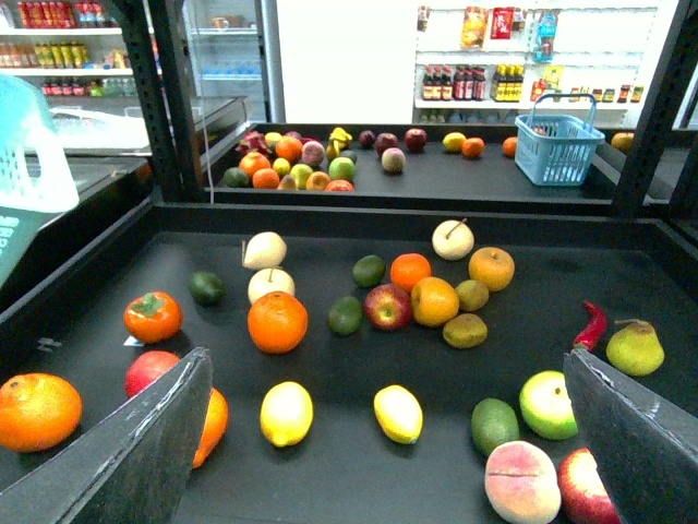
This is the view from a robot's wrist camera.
Input: Determine the physical width of the lemon at pixel [287, 404]. In m, please. Number only.
Output: 0.068
Input: Compared to 0.03 metres, is the rounded green fruit at pixel [345, 316] wider? (yes/no)
Output: yes
Input: I'd like to know the distance between the rounded green fruit at pixel [345, 316] and the orange at pixel [39, 403]. In m, please. Number only.
Output: 0.437
Input: the depth at the lemon at pixel [287, 404], in m? Number only.
Output: 0.558
